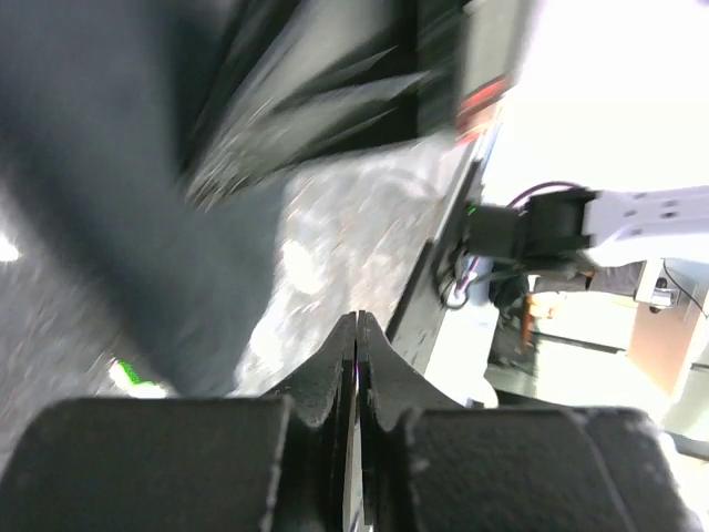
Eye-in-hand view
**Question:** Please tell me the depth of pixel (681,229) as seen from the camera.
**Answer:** roughly 35.4 cm

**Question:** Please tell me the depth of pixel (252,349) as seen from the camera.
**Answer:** roughly 18.8 cm

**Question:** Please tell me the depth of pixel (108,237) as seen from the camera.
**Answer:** roughly 12.0 cm

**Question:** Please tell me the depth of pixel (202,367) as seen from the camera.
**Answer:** roughly 16.2 cm

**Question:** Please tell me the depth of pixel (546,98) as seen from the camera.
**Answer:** roughly 66.4 cm

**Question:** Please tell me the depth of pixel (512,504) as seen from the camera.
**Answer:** roughly 2.9 cm

